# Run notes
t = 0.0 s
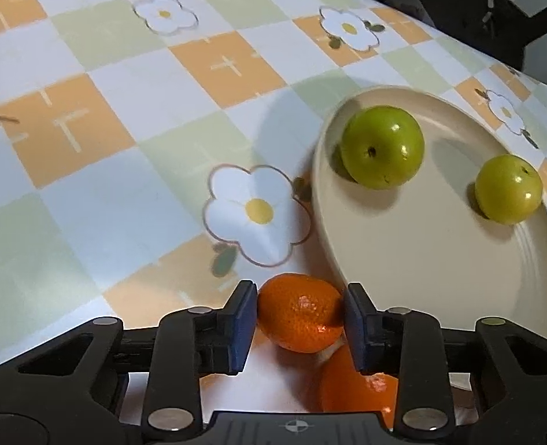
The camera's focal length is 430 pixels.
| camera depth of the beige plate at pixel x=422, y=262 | 23.2 cm. |
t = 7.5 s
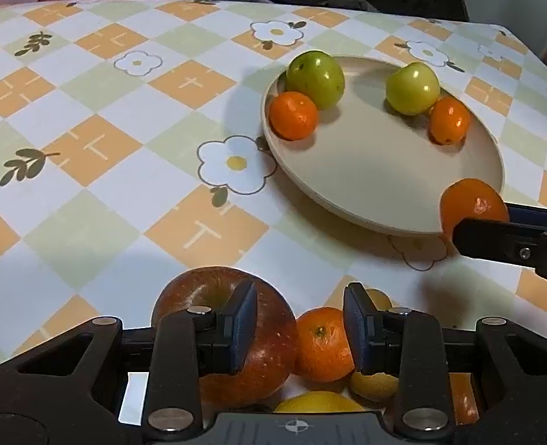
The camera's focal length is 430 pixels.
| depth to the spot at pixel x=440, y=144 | 34.6 cm. |
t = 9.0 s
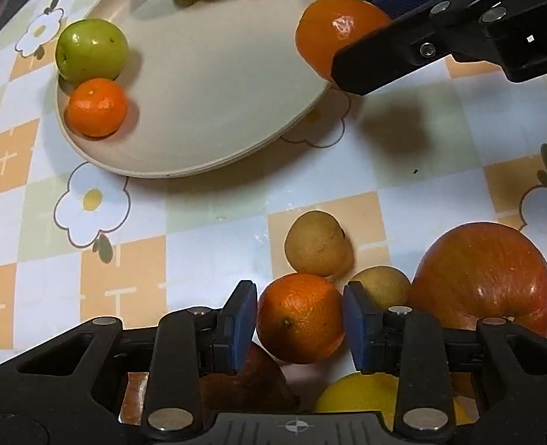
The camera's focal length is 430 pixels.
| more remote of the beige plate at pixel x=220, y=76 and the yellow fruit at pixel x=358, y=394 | The beige plate. |
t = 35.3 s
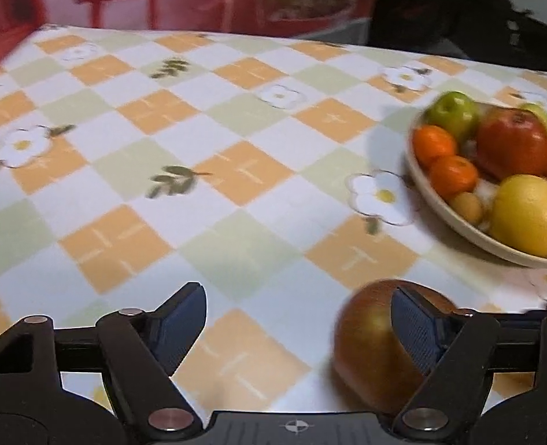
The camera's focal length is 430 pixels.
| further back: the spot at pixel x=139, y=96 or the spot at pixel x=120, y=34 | The spot at pixel x=120, y=34. |
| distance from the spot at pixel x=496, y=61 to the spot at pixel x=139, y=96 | 119.1 cm. |
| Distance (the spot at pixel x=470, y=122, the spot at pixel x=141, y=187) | 26.1 cm. |
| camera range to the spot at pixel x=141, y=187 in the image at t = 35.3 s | 29.8 cm. |
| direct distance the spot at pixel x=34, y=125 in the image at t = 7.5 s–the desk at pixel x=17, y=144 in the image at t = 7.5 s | 2.3 cm. |
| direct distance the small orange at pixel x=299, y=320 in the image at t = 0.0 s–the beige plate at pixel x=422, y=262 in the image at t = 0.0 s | 11.3 cm. |
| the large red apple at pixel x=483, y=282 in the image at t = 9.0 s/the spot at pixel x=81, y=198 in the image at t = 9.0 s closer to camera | The large red apple at pixel x=483, y=282 in the image at t = 9.0 s. |
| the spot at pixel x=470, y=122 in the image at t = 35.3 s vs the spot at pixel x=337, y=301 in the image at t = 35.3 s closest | The spot at pixel x=337, y=301 in the image at t = 35.3 s. |
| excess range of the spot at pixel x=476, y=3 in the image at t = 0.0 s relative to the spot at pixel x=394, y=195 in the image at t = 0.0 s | 70.1 cm. |
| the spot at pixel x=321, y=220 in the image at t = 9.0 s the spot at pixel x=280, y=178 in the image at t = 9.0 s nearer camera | The spot at pixel x=321, y=220 in the image at t = 9.0 s. |
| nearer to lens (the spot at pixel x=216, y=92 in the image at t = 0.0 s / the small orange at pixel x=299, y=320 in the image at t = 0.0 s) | The small orange at pixel x=299, y=320 in the image at t = 0.0 s. |
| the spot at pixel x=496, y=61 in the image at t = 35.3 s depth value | 115.3 cm. |
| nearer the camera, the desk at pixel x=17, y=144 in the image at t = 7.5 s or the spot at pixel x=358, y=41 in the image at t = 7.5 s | The desk at pixel x=17, y=144 in the image at t = 7.5 s. |
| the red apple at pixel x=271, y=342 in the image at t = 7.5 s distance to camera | 17.3 cm. |
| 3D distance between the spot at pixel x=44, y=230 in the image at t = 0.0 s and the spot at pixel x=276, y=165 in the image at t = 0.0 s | 12.3 cm. |
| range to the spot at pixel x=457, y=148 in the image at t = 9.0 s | 20.3 cm. |
